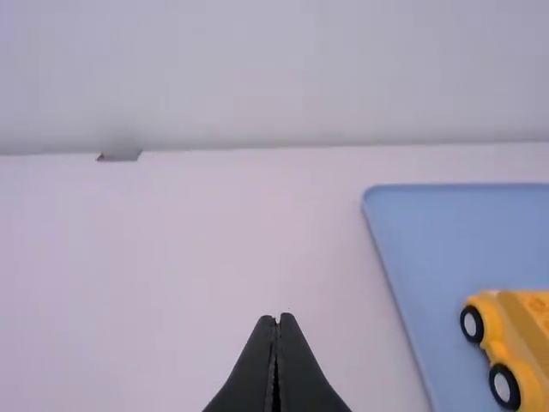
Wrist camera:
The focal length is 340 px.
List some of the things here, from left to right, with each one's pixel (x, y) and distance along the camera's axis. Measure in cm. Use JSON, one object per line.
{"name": "blue tray", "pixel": [437, 246], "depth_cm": 35.7}
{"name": "yellow toy car", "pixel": [511, 327], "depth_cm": 23.9}

